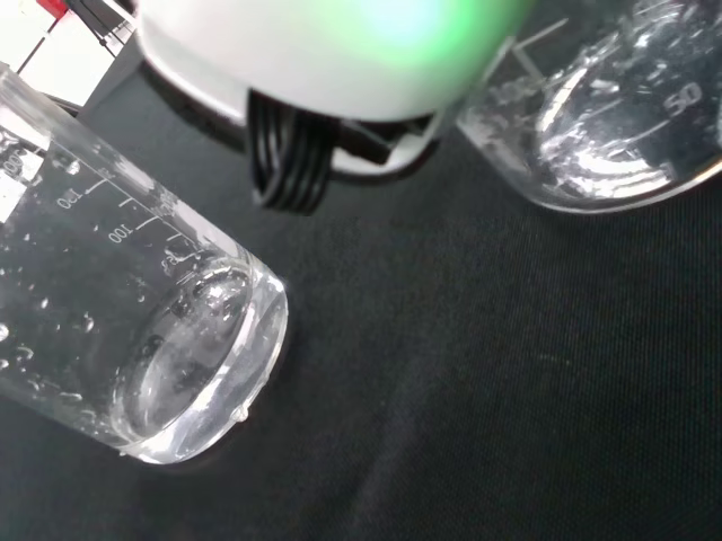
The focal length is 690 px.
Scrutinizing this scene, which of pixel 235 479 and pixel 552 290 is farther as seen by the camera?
pixel 235 479

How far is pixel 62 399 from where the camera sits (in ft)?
0.54

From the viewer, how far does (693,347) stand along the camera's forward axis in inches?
4.37

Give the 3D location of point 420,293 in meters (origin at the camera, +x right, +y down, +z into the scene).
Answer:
(0.013, 0.005, 0.161)

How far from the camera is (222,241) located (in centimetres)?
18.6

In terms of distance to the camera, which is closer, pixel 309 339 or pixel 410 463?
pixel 410 463

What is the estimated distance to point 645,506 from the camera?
102mm

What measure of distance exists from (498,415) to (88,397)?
9.8 centimetres

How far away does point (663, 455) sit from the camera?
0.342 ft

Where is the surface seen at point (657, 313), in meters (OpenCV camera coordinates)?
(0.050, 0.007, 0.119)

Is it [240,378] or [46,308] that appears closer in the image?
[46,308]

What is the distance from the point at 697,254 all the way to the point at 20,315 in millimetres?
136

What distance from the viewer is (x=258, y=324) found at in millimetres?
183

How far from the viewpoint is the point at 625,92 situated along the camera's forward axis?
0.491ft

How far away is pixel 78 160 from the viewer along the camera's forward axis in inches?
6.11

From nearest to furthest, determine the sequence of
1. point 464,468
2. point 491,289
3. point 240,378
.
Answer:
1. point 464,468
2. point 491,289
3. point 240,378

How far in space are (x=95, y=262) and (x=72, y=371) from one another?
2.7 cm

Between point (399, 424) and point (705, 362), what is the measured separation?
0.196 feet

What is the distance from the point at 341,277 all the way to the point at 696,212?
0.298 ft

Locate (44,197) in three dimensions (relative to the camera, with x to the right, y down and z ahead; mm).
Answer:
(-68, -16, 149)

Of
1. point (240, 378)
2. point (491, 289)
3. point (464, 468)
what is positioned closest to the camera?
point (464, 468)

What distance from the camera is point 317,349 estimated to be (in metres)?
0.17

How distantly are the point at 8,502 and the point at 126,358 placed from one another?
0.380ft
